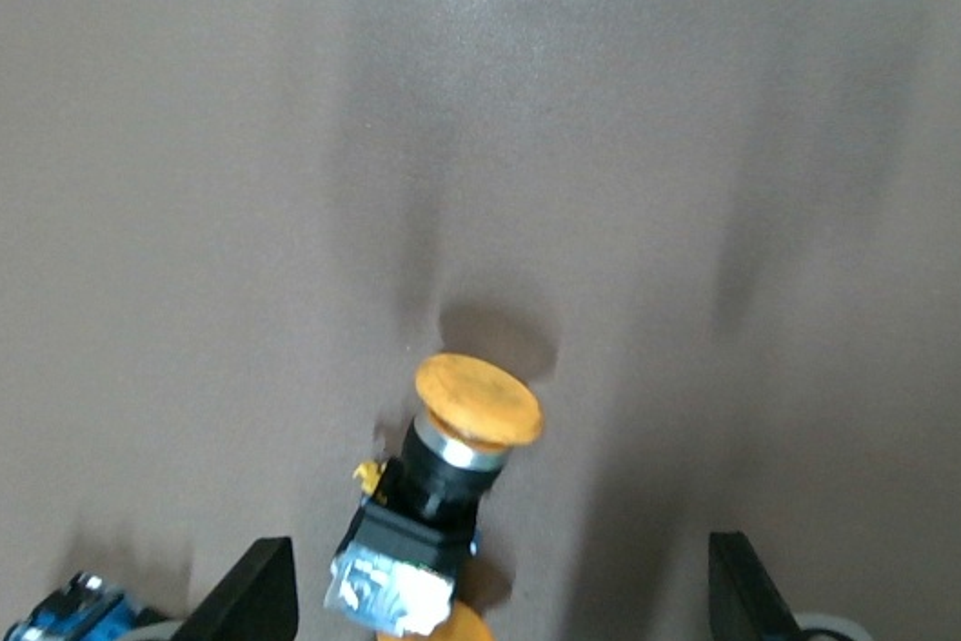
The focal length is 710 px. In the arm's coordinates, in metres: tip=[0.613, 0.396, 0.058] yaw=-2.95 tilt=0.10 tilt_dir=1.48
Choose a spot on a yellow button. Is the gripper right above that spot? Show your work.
Yellow button: at (482, 402)
Where the gripper would land: (517, 444)
Gap right in the image ≈ -0.007 m
Gap up in the image ≈ 0.025 m
Image right, in the arm's axes = (cos(yaw), sin(yaw)) = (cos(-2.95), sin(-2.95)) = (-0.982, -0.190)
Image up, in the arm's axes = (-sin(yaw), cos(yaw)) = (0.190, -0.982)
Move = gap right · image right + gap up · image up = -0.007 · (-0.982, -0.190) + 0.025 · (0.190, -0.982) = (0.012, -0.023) m
New position = tip + move = (0.613, 0.396) + (0.012, -0.023) = (0.625, 0.373) m
Distance to move = √(0.012² + (-0.023)²) = 0.026 m
Lined up (within 0.02 m)? 0.026 ≥ 0.02, so no
